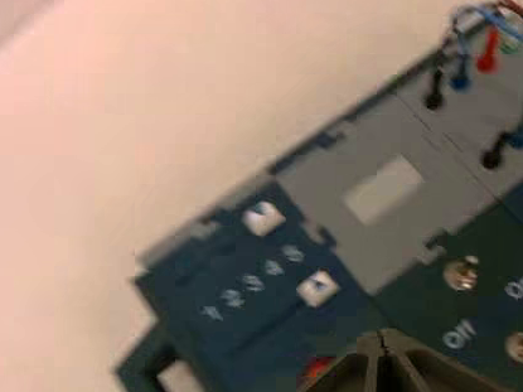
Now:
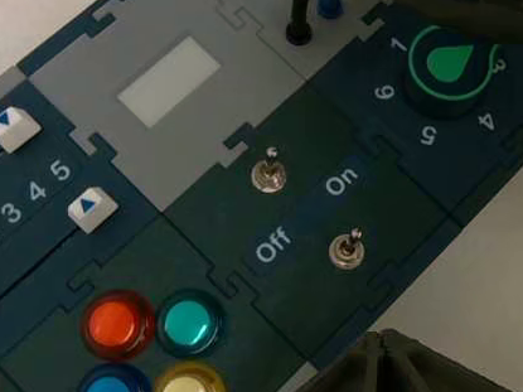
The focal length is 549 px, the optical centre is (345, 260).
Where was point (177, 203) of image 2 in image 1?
[383, 290]
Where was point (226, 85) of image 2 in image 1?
[429, 197]
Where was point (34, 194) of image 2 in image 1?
[274, 271]
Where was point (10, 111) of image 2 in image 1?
[262, 204]
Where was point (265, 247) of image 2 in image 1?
[453, 335]
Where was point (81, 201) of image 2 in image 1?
[312, 281]
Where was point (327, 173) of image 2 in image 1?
[508, 278]
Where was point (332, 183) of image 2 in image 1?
[512, 287]
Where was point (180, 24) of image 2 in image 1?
[395, 145]
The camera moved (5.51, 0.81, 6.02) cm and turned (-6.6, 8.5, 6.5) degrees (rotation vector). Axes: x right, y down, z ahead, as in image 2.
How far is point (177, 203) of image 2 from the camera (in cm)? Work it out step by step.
In image 1: (383, 290)
Lens distortion: small
Without the rotation = (383, 290) rotated by (6.6, -8.5, -6.5) degrees = (301, 227)
Parallax in x = 301 - 177 = 124 px
Pixels from centre = 301 - 345 = -44 px
Depth = (focal length * move right - pixels from centre * move ahead) / parallax = (549 * 5.51 - (-44) * 6.02) / 124 = (3024.99 - (-264.88)) / 124 = 3289.87 / 124 = 26.5 cm
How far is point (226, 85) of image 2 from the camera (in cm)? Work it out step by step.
In image 1: (429, 197)
Lens distortion: small
Without the rotation = (429, 197) rotated by (6.6, -8.5, -6.5) degrees = (337, 128)
Parallax in x = 337 - 226 = 111 px
Pixels from centre = 337 - 345 = -8 px
Depth = (focal length * move right - pixels from centre * move ahead) / parallax = (549 * 5.51 - (-8) * 6.02) / 111 = (3024.99 - (-48.16)) / 111 = 3073.15 / 111 = 27.7 cm
